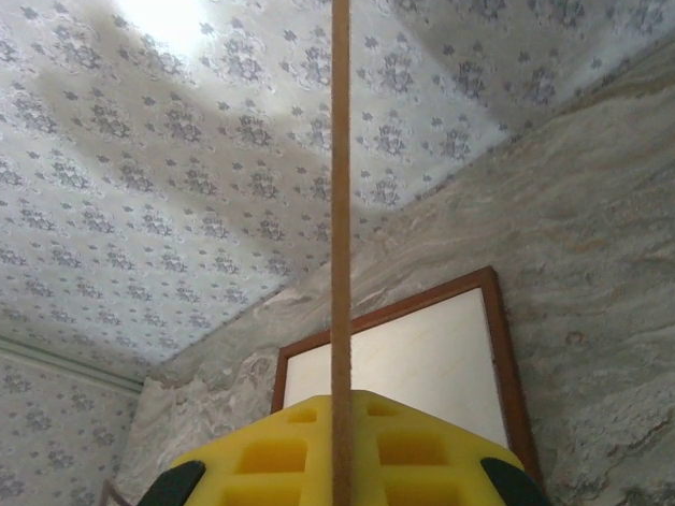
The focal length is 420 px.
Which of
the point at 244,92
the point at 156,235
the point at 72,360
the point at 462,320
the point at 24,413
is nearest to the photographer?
the point at 462,320

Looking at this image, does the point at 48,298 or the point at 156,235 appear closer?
the point at 156,235

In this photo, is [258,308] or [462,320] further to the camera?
[258,308]

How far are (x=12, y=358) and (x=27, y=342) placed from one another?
3.8cm

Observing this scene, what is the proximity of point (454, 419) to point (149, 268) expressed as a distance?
1.775ft

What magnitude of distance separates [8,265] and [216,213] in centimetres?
38.5

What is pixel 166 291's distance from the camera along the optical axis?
2.463 ft

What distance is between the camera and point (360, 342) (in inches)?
21.30

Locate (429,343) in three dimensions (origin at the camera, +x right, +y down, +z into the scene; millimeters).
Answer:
(102, 100, 466)

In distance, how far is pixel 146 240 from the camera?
655 mm

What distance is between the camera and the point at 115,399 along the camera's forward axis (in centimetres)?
94.2

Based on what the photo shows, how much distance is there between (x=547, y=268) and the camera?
0.41m

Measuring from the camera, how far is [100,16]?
0.42m

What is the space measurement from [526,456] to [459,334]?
135mm

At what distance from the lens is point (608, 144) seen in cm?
43.2

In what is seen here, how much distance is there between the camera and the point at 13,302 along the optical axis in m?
0.76

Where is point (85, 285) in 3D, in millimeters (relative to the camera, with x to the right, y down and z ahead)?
(-444, 57, 733)

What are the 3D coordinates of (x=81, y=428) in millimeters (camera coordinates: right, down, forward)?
(-534, 365, 863)

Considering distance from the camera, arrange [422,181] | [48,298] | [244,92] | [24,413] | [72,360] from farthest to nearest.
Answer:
[72,360], [24,413], [48,298], [422,181], [244,92]

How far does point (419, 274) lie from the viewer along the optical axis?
0.53m

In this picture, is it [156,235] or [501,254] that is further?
[156,235]

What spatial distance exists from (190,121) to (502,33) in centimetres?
37.0

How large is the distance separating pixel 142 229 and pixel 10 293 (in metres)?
0.33
